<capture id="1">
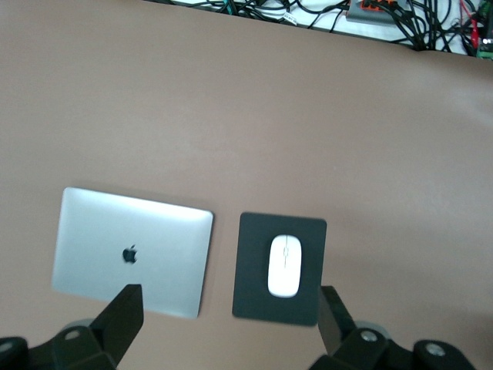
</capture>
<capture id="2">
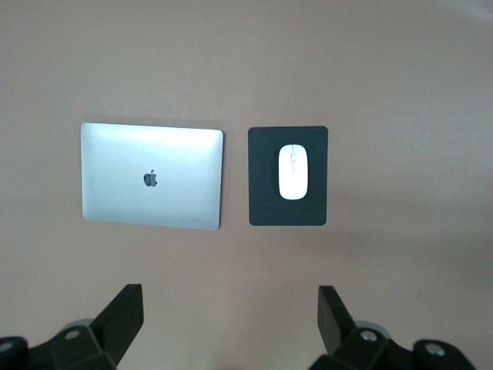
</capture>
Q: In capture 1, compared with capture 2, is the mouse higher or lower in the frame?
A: Lower
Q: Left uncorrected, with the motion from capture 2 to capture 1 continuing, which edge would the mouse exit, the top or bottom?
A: Bottom
